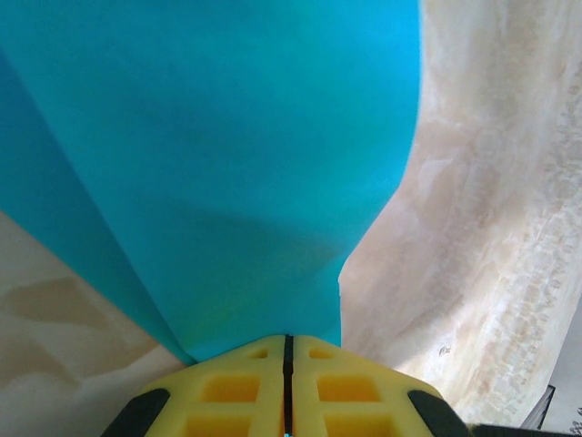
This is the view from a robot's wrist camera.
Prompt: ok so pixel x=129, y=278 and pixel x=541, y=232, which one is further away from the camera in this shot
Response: Pixel x=541, y=232 sits farther back.

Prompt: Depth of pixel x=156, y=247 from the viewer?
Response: That's 2.5 in.

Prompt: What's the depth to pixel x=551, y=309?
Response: Close to 13.9 in.

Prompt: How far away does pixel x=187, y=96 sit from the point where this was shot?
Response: I'd say 2.4 in.

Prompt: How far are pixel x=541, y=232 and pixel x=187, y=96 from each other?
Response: About 10.6 in apart.

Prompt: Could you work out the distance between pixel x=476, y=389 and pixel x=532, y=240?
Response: It comes to 4.3 in.

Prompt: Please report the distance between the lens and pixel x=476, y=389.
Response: Somewhere near 9.7 in.

